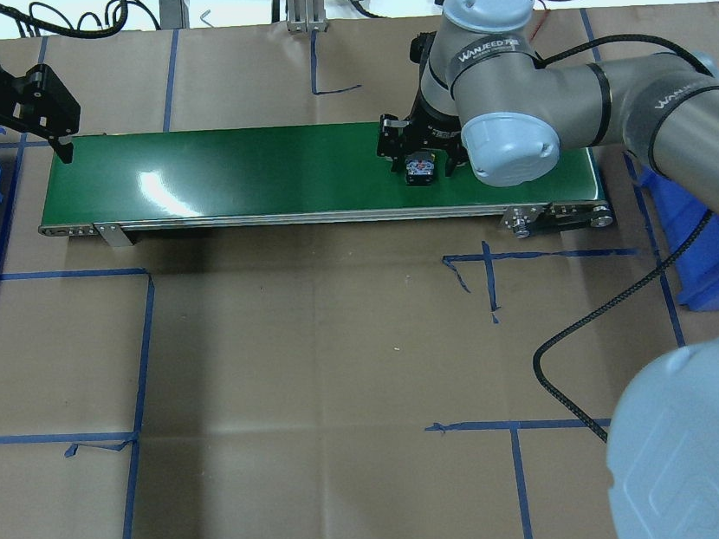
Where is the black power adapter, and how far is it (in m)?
(173, 8), 1.212 m
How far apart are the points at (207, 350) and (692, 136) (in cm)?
61.3
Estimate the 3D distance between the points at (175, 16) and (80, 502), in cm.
90.9
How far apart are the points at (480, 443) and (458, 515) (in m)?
0.092
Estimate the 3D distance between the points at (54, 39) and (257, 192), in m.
0.542
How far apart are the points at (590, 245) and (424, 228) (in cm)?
23.6
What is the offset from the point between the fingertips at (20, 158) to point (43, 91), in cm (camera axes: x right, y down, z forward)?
6.3, -3.4, -9.6
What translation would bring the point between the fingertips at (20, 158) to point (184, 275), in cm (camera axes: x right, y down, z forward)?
9.4, 11.2, 31.7
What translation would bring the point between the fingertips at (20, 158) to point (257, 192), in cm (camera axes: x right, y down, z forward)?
20.3, -0.6, 29.0
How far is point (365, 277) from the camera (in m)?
0.870
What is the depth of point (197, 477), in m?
0.773
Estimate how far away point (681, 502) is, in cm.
23.2
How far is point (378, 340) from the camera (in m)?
0.834
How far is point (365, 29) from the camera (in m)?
1.060
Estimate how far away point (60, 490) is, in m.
0.771
